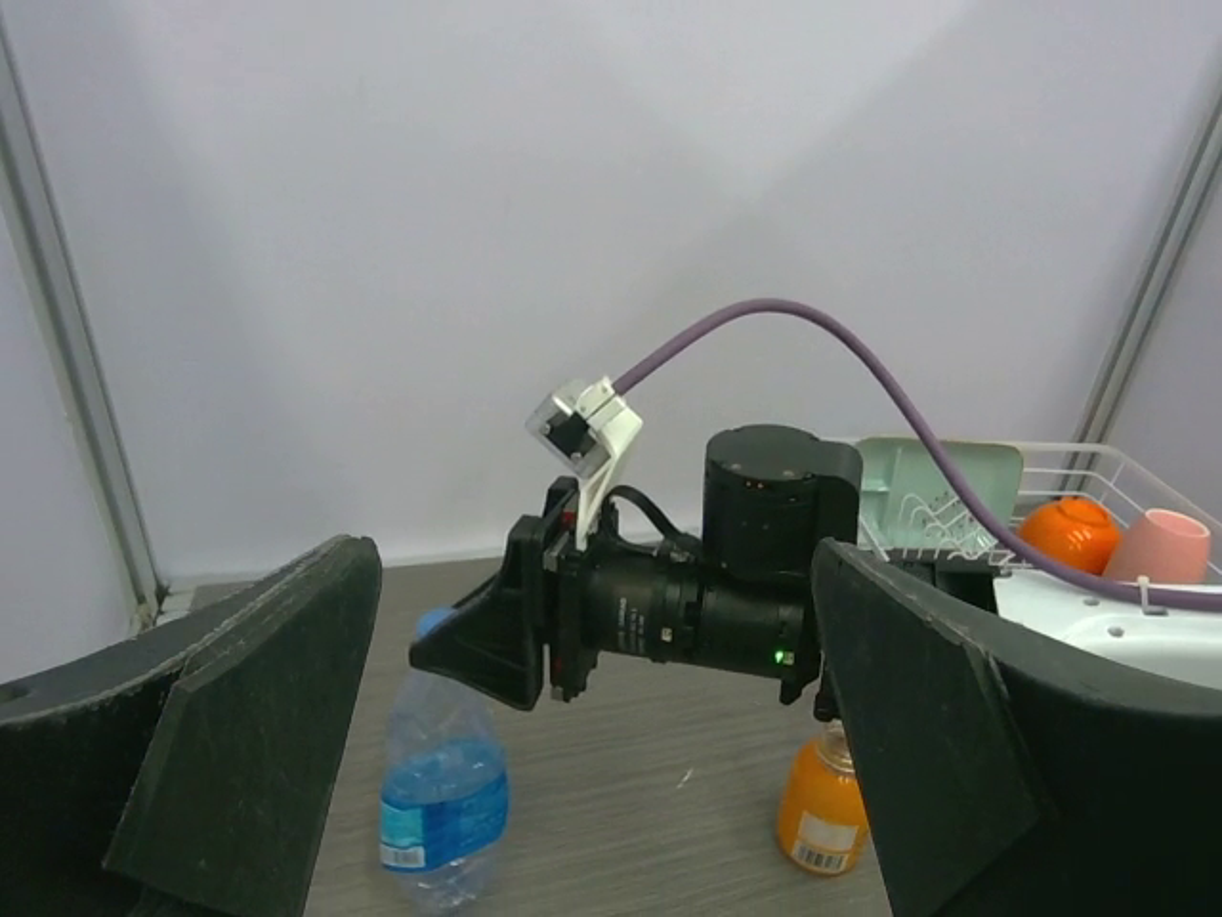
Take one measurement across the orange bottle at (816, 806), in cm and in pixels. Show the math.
Real size ≈ 9.7 cm
Opposite edges: (802, 748), (833, 876)
Apparent size = √((833 - 802)² + (876 - 748)²) = 132 px
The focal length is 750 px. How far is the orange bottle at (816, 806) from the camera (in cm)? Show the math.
Depth = focal length × real size / apparent size = 750 × 9.7 / 132 = 55.1 cm
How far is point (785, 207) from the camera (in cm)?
78.2
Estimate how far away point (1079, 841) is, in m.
0.069
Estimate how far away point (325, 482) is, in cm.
79.7
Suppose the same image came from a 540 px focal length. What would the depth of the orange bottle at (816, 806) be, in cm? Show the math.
Depth = focal length × real size / apparent size = 540 × 9.7 / 132 = 39.7 cm
